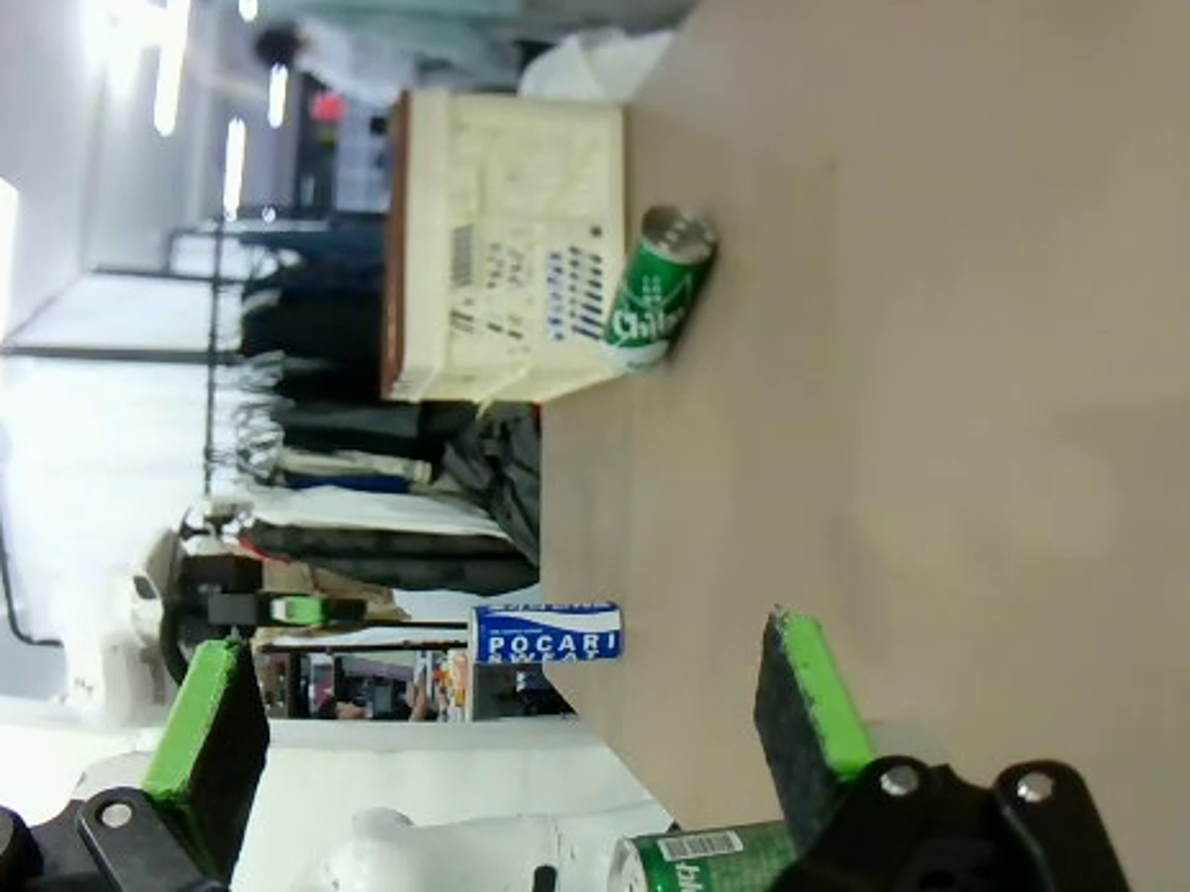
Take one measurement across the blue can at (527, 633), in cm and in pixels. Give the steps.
True size ≈ 13.2 cm
Endpoints: (471, 633), (620, 633)
Size in pixels = 620 - 471 = 149 px
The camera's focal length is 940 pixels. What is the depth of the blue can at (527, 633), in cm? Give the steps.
Depth = focal length · true size / size in pixels = 940 · 13.2 / 149 = 83.3 cm
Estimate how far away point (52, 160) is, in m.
3.435
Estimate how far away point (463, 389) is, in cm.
93.4
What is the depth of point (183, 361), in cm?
233.9
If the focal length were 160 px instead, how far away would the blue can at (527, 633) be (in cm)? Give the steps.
Depth = focal length · true size / size in pixels = 160 · 13.2 / 149 = 14.2 cm
